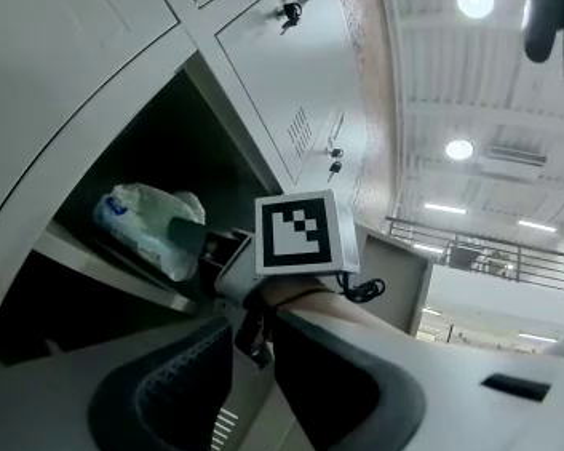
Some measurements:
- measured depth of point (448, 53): 271.6 centimeters
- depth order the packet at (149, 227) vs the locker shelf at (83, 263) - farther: The packet
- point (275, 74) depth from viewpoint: 29.5 centimeters
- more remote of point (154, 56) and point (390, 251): Point (390, 251)
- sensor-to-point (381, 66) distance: 255.0 centimeters
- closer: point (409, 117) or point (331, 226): Point (331, 226)
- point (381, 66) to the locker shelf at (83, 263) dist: 341.3 centimeters
